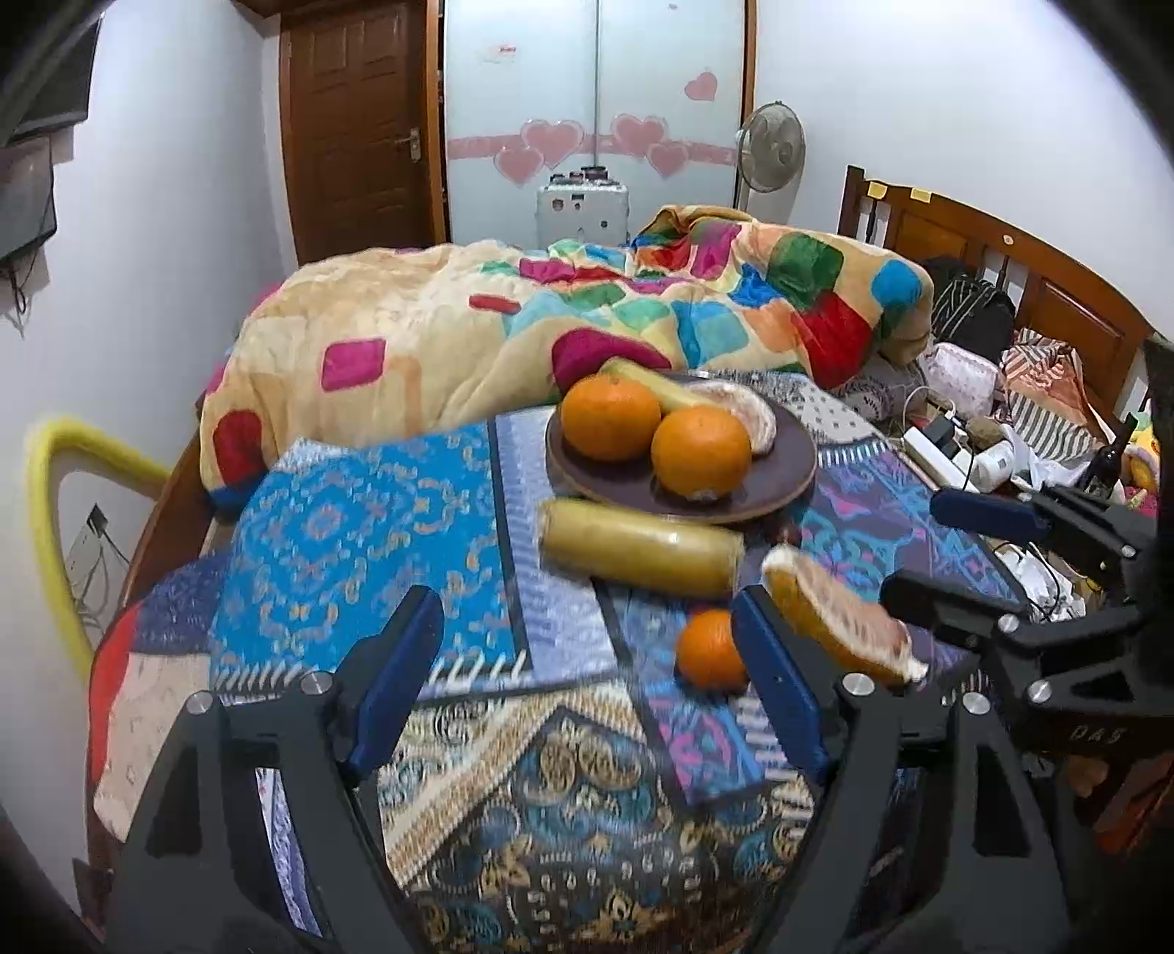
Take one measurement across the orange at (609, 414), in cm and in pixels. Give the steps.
Actual size ≈ 5.6 cm
Endpoints: (598, 460), (619, 378)
Size in the image = √((619 - 598)² + (460 - 378)²) = 85 px
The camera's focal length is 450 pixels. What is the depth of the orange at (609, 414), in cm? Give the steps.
Distance = focal length × actual size / size in the image = 450 × 5.6 / 85 = 29.6 cm
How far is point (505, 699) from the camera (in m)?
0.18
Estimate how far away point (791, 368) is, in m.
0.61
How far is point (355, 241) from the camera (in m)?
2.10
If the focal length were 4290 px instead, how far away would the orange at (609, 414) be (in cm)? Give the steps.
Distance = focal length × actual size / size in the image = 4290 × 5.6 / 85 = 282.6 cm
